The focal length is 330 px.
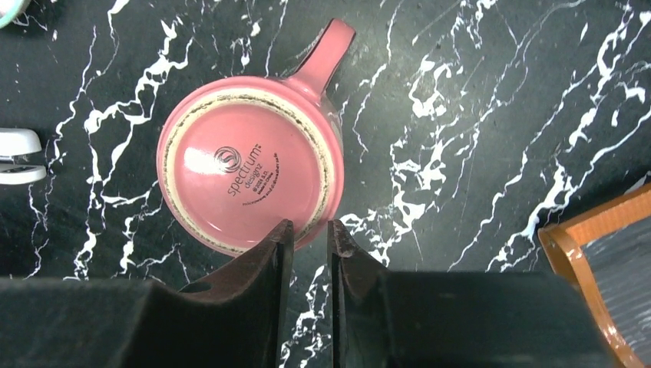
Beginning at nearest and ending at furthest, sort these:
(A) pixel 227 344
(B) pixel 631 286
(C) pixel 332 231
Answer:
(A) pixel 227 344
(C) pixel 332 231
(B) pixel 631 286

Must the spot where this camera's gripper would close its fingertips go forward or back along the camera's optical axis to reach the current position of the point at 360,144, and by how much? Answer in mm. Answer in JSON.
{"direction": "forward", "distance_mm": 108}

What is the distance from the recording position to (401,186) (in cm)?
26.6

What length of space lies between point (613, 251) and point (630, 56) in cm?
15.4

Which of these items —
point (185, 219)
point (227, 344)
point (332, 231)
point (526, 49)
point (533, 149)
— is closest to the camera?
point (227, 344)

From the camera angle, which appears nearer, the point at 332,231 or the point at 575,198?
the point at 332,231

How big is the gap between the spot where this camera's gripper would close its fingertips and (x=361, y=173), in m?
0.124

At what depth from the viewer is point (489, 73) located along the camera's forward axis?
0.781 feet

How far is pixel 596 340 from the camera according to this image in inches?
1.18

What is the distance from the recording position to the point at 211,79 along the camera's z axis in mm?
246

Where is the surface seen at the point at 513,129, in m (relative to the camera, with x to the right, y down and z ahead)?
(0.141, -0.044, 0.250)

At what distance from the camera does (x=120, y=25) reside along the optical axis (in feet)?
0.774

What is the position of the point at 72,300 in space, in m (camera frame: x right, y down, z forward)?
(-0.025, 0.011, 0.032)

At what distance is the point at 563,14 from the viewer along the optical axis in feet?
0.738

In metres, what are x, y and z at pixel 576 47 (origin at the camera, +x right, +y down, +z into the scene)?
(0.176, -0.099, 0.231)

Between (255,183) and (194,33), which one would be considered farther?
(194,33)

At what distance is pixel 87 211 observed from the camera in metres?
0.283

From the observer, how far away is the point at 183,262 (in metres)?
0.295

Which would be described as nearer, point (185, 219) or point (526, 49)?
point (185, 219)

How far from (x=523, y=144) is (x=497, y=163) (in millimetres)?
23

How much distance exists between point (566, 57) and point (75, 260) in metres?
0.432

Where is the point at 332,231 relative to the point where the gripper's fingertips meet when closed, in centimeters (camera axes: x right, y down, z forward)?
(1.0, 0.0, -2.0)

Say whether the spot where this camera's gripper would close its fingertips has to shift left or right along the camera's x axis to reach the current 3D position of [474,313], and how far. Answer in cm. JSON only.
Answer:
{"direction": "right", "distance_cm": 2.2}

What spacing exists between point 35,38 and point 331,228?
0.885ft

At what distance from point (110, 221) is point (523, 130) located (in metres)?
0.344

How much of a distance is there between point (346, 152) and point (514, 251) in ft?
0.549

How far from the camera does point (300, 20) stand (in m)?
0.231
